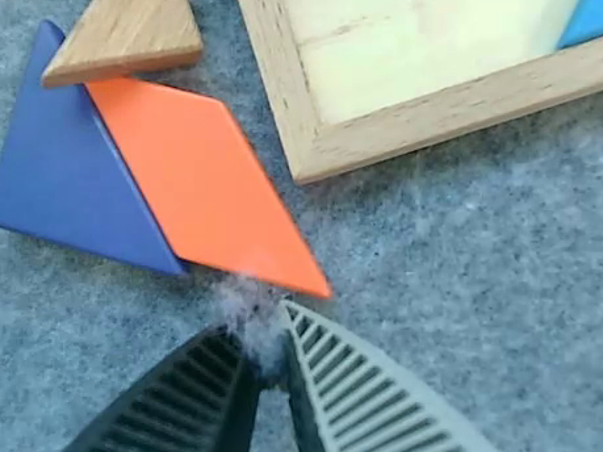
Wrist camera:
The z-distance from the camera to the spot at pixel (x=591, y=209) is 0.128 m.
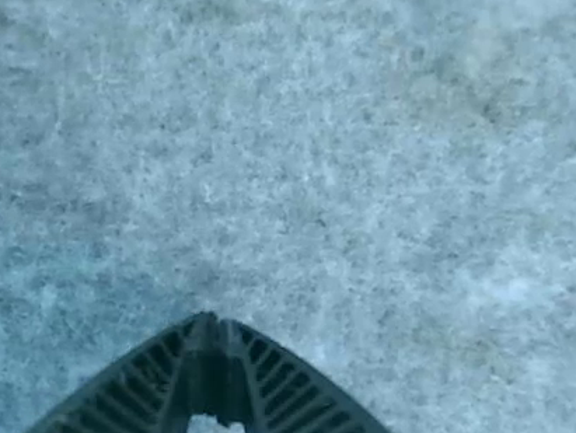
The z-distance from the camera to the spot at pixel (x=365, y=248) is 0.144 m.
